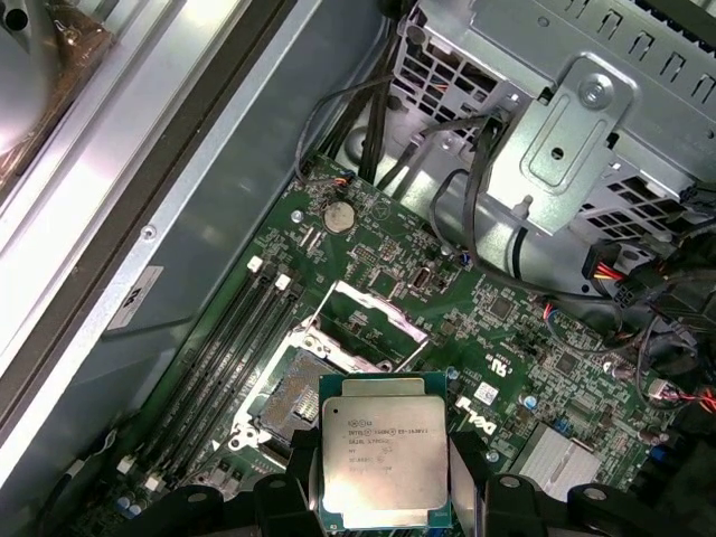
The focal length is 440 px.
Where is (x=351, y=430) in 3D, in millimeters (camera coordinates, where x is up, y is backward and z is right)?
(-51, -146, -2)

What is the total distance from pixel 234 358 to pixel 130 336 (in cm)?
9.5

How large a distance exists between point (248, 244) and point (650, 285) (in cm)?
22.8

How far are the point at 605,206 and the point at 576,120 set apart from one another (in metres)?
0.08

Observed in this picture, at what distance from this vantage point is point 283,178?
0.28m

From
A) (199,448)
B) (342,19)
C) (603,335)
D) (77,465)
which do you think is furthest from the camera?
(603,335)

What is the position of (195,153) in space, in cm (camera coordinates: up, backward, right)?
(3.9, -14.2, -5.3)

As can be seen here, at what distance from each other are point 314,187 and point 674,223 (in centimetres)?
21.0

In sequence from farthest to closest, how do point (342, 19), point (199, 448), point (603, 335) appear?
1. point (603, 335)
2. point (199, 448)
3. point (342, 19)

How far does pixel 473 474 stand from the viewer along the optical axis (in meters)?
0.12

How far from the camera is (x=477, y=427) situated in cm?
29.3

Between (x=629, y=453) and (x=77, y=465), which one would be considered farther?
(x=629, y=453)

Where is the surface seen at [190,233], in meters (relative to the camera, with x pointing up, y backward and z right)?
(0.017, -0.178, -0.068)

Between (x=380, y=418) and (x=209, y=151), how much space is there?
0.10 metres

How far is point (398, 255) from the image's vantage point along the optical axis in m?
0.29

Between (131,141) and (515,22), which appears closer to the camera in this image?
(515,22)

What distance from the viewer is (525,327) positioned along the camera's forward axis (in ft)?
0.97

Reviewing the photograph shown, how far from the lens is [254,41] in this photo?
143mm

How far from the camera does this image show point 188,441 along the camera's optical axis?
0.28 metres

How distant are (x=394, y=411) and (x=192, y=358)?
183 mm

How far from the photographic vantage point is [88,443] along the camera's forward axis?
24.9cm

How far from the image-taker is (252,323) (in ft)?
0.94
